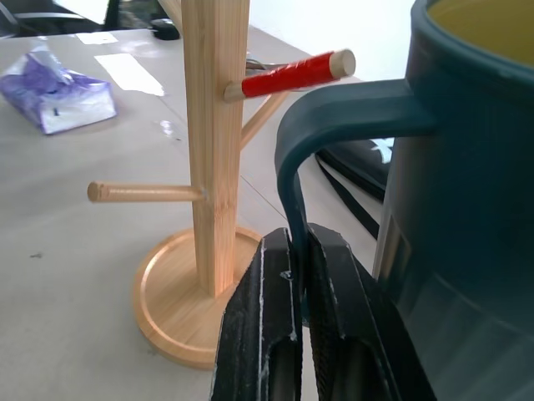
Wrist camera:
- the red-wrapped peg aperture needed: 11mm
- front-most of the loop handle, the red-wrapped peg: The loop handle
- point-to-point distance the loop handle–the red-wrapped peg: 77mm
